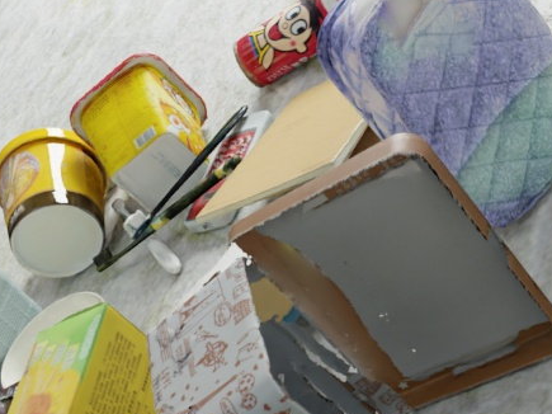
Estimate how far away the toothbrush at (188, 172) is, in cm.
107.3
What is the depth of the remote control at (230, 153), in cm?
107.7
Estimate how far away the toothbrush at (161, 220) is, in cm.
107.1
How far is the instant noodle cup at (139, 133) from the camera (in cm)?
113.7
